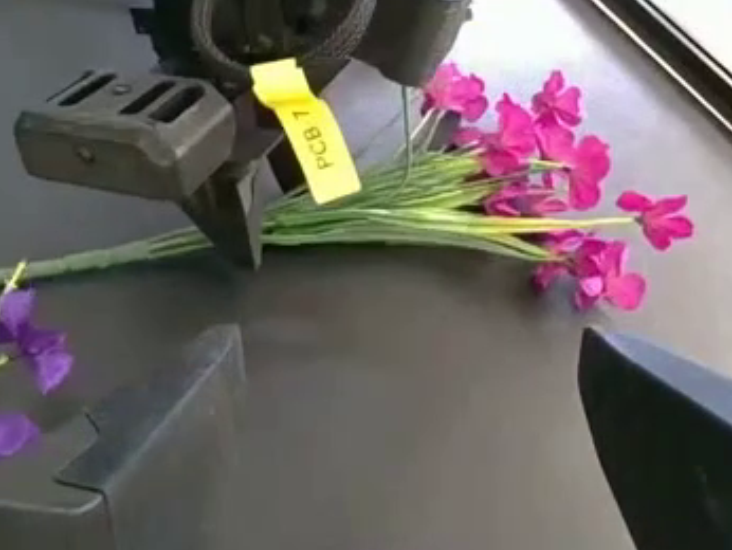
Q: Which side of the magenta bloom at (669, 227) is the inner side, facing the purple flower at (34, 343), in the image, right or left?
A. left B. right
A: A. left
Q: Putting the magenta bloom and the purple flower at (34, 343) in a lunchbox without changing their sideways order in the image, on which side does the purple flower at (34, 343) end up: right or left?
A. right B. left
A: B. left
